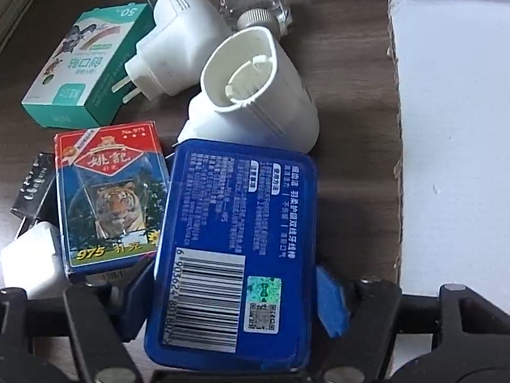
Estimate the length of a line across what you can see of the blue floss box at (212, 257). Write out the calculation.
True size ≈ 5.3 cm
Edges: (157, 250), (316, 270)
Size in pixels = √((316 − 157)² + (270 − 250)²) = 160 px
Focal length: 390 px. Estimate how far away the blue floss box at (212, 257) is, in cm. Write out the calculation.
Depth = focal length × true size / size in pixels = 390 × 5.3 / 160 = 12.9 cm
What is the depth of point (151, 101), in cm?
26.0
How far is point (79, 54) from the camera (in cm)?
26.3
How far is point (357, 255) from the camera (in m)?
0.168
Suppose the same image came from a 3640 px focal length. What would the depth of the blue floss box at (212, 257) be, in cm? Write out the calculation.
Depth = focal length × true size / size in pixels = 3640 × 5.3 / 160 = 120.6 cm
